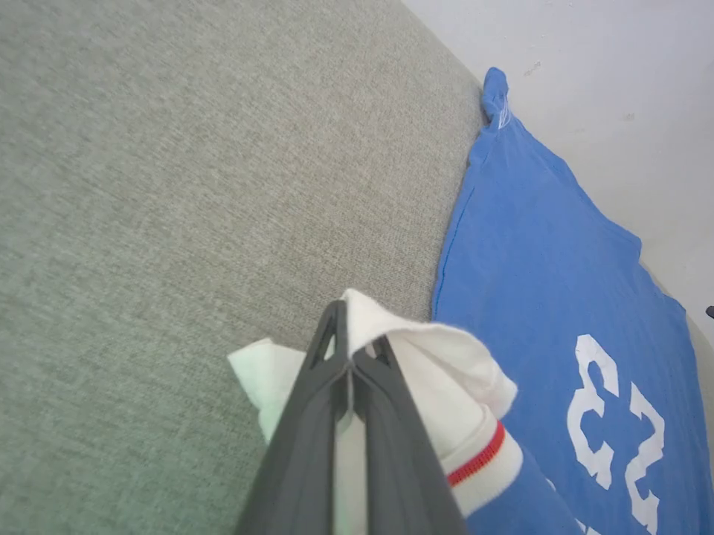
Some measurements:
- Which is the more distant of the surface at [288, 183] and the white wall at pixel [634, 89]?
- The farther one is the white wall at pixel [634, 89].
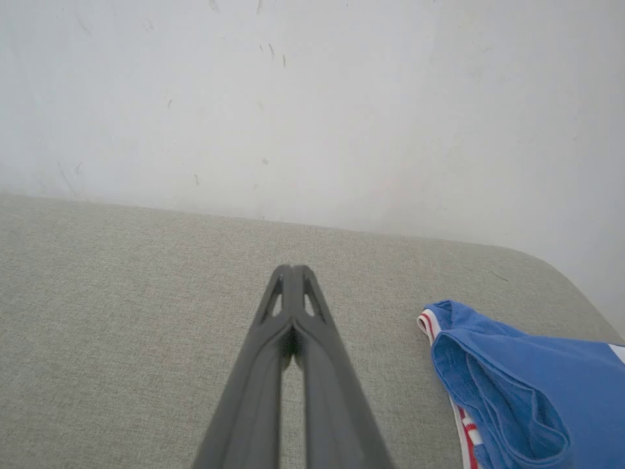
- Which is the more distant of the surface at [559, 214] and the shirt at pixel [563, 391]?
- The farther one is the surface at [559, 214].
